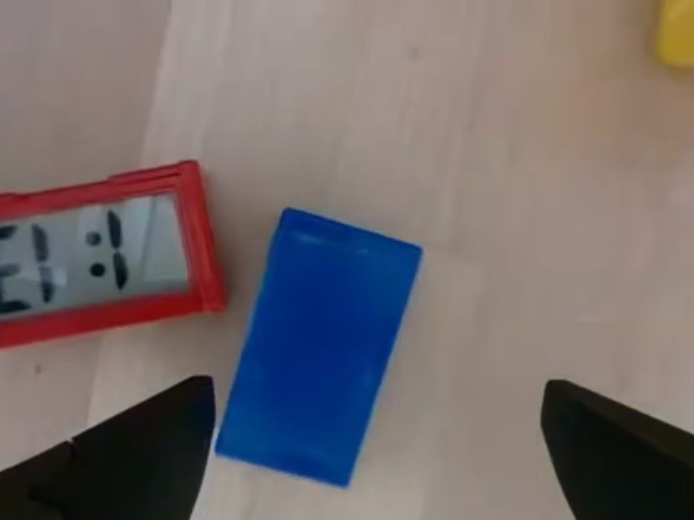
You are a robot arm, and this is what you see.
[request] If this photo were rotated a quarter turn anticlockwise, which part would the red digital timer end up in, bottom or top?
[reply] Bottom
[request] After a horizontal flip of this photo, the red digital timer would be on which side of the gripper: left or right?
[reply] Right
